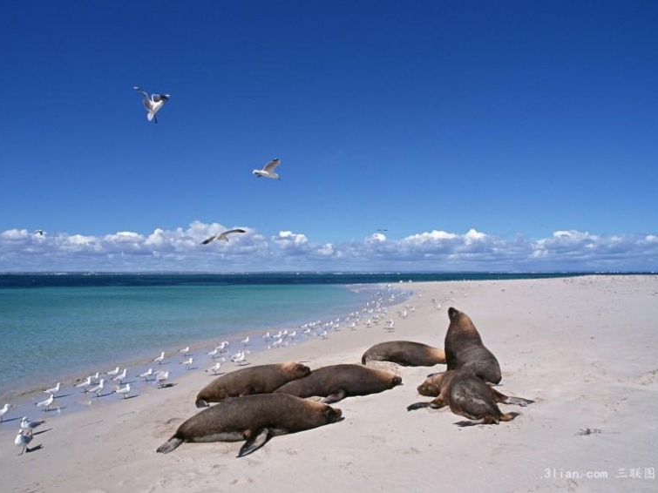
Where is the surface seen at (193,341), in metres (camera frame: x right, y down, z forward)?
(-5.66, 3.99, 18.60)

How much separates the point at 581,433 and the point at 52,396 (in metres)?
10.00

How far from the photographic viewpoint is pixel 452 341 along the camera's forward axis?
31.5ft

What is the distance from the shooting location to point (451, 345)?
9.55 m

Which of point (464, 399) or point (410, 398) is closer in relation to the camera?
point (464, 399)

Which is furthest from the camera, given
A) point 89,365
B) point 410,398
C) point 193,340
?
point 193,340

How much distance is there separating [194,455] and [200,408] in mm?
2713

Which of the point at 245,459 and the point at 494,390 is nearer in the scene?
the point at 245,459

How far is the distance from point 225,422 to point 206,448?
0.44 meters

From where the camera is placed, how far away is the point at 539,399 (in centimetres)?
702

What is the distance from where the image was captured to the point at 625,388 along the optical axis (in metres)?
7.22

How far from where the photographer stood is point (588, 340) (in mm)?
12235

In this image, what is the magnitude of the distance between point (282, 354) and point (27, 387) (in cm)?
695

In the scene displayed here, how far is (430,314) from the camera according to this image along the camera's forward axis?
24.5 m

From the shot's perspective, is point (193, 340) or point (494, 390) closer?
point (494, 390)

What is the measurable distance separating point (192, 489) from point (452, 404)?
12.7 ft

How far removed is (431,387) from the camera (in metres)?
7.96

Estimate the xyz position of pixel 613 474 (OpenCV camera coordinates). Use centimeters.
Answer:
(277, 223, 429)

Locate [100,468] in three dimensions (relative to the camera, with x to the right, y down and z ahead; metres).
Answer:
(-3.07, 2.99, 5.98)

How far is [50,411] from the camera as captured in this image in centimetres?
925

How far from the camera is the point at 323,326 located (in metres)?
21.7

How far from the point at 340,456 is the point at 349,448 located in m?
0.28

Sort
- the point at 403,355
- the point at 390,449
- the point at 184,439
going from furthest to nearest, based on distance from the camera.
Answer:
the point at 403,355, the point at 184,439, the point at 390,449
